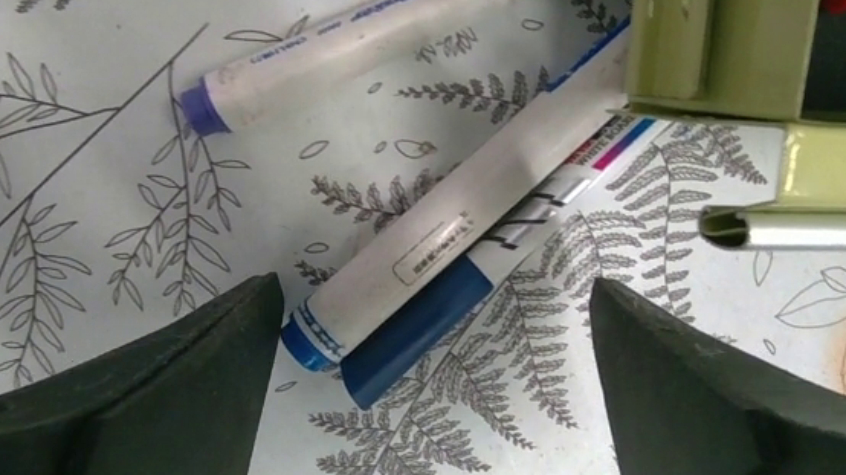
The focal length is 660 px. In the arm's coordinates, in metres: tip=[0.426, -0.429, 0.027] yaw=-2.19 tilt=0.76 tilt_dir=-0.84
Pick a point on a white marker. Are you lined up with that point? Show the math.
White marker: pixel (442, 243)
Where the gripper would land, going straight down: (432, 292)
Offset right in the picture ≈ 0.001 m
Offset up in the picture ≈ 0.012 m
Picture right, in the arm's axes = (cos(yaw), sin(yaw)) = (cos(-2.19), sin(-2.19)) = (-0.580, -0.814)
Picture up, in the arm's axes = (-sin(yaw), cos(yaw)) = (0.814, -0.580)
Move = offset right × picture right + offset up × picture up = 0.001 × (-0.580, -0.814) + 0.012 × (0.814, -0.580) = (0.009, -0.008) m
Goal = tip + move = (0.426, -0.429) + (0.009, -0.008) = (0.435, -0.437) m
Distance to move = √(0.009² + (-0.008)²) = 0.012 m
Lined up (within 0.02 m)? 0.012 < 0.02, so yes
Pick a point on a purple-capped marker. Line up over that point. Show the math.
Purple-capped marker: pixel (403, 2)
Where the gripper would land, going straight down: (432, 292)
Offset right in the picture ≈ -0.007 m
Offset up in the picture ≈ 0.064 m
Picture right, in the arm's axes = (cos(yaw), sin(yaw)) = (cos(-2.19), sin(-2.19)) = (-0.580, -0.814)
Picture up, in the arm's axes = (-sin(yaw), cos(yaw)) = (0.814, -0.580)
Move = offset right × picture right + offset up × picture up = -0.007 × (-0.580, -0.814) + 0.064 × (0.814, -0.580) = (0.056, -0.031) m
Goal = tip + move = (0.426, -0.429) + (0.056, -0.031) = (0.482, -0.460) m
Distance to move = √(0.056² + (-0.031)²) = 0.064 m
Lined up before moving (within 0.02 m)? 0.064 ≥ 0.02, so no
